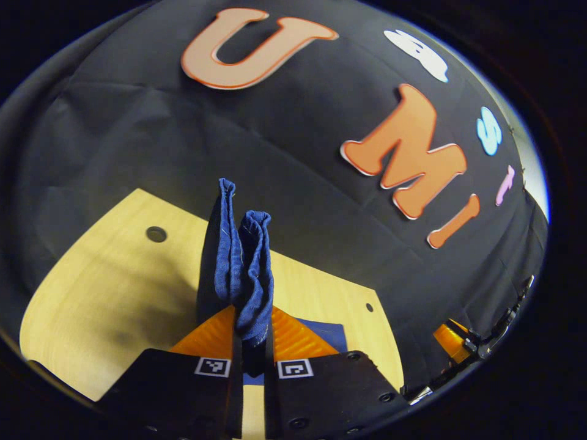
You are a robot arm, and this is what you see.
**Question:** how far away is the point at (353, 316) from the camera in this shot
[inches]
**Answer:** 26.1in, roughly.

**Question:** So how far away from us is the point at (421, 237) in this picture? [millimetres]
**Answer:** It's roughly 653mm from the lens.

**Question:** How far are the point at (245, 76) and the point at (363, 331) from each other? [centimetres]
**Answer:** Close to 96.0cm.

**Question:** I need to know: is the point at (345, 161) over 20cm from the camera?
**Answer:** Yes.

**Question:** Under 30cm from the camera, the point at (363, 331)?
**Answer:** No.

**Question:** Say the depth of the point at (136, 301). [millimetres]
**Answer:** Roughly 247mm.

